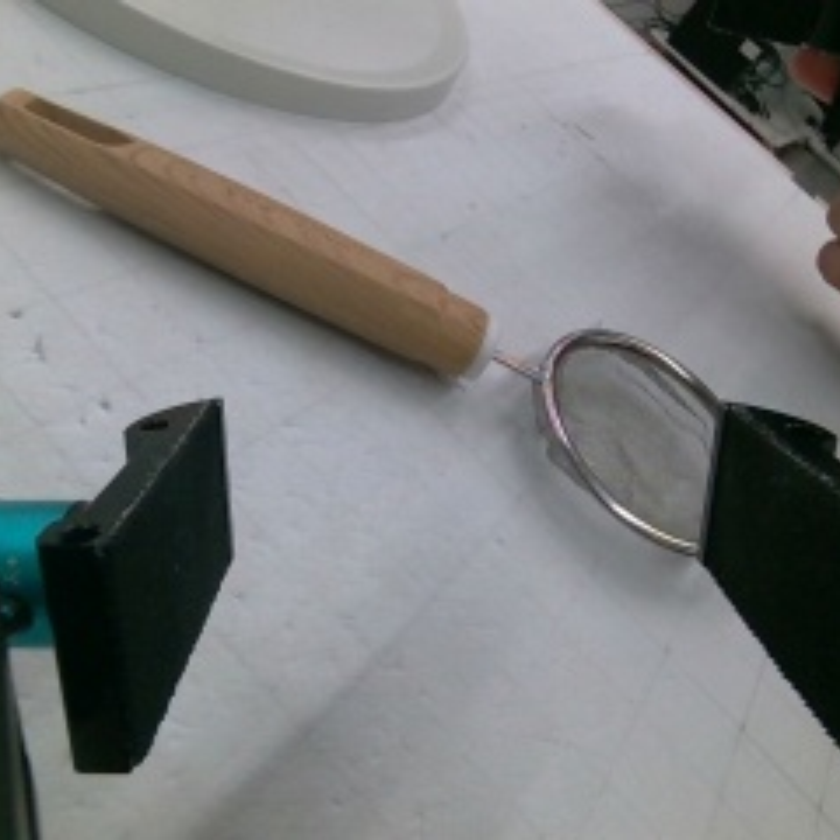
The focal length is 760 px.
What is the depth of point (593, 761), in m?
0.151
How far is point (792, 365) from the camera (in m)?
0.309
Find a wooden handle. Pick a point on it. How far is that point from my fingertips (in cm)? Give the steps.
Where the fingertips would meet: pixel (460, 470), depth ≈ 11.4 cm
Wooden handle: pixel (201, 211), depth ≈ 16.8 cm
Forward = object depth - fingertip depth = 16.8 - 11.4 = 5.4 cm
Right of the fingertips ≈ -5.3 cm
Down from the fingertips ≈ -5.4 cm
Total distance = √(forward² + right² + down²) = √(5.4² + (-5.3)² + (-5.4)²) = 9.3 cm
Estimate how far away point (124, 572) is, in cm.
6.9
